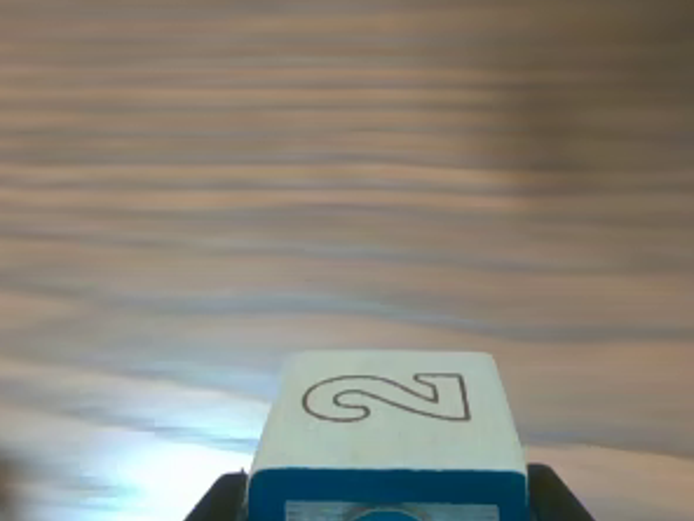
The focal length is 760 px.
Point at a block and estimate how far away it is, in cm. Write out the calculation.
Location: (388, 477)
Edge pixels: (249, 513), (526, 513)
Apparent size = 526 − 249 = 277 px
Physical size ≈ 2.9 cm
Depth = focal length × physical size / apparent size = 760 × 2.9 / 277 = 8.0 cm
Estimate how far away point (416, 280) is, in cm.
19.1
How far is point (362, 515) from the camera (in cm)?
7.9
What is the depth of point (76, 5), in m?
0.201
